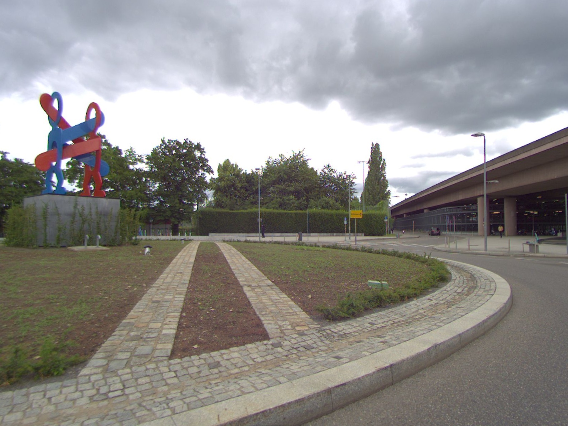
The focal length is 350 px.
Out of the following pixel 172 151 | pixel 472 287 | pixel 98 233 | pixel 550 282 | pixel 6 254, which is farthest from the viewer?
pixel 172 151

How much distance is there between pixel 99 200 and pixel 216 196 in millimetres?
47677

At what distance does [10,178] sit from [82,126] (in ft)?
128

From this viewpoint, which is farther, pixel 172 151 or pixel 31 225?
pixel 172 151

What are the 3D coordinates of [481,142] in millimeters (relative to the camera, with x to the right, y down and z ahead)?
(14577, -4981, 26381)

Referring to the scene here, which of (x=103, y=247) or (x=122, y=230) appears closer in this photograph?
(x=103, y=247)

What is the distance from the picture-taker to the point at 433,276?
8.94 m

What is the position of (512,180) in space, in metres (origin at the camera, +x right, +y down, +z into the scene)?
(36.48, -5.02, 57.24)

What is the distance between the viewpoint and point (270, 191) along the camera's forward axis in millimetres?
59336

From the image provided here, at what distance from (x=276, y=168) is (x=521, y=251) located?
141 feet

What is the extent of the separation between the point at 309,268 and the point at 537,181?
59379mm

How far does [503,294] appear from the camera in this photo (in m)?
7.03

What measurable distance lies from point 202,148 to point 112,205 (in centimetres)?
3824

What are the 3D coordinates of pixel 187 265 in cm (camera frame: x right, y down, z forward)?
(-277, 145, 988)

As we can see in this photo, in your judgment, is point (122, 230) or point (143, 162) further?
point (143, 162)

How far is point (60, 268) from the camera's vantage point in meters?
8.68

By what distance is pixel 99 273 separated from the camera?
27.2ft

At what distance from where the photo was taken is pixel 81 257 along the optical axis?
10762 millimetres

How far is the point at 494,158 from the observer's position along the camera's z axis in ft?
178

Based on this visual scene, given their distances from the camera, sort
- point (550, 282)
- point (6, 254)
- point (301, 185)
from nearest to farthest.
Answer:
1. point (550, 282)
2. point (6, 254)
3. point (301, 185)

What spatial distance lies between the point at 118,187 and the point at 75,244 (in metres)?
37.8

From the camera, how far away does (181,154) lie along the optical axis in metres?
56.5

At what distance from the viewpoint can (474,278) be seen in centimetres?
957
